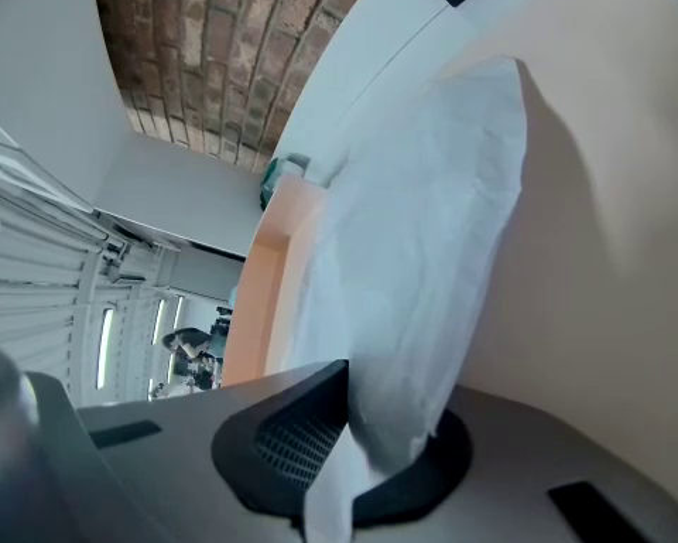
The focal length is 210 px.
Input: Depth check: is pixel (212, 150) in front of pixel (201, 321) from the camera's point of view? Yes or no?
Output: yes
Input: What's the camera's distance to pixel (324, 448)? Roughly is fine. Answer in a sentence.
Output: Pixel (324, 448) sits about 9 cm away.
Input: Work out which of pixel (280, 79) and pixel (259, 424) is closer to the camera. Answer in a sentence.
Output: It looks like pixel (259, 424) is nearer.
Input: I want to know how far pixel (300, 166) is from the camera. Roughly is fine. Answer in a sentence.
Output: I'd say 46 cm.
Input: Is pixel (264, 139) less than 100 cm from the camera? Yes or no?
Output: yes
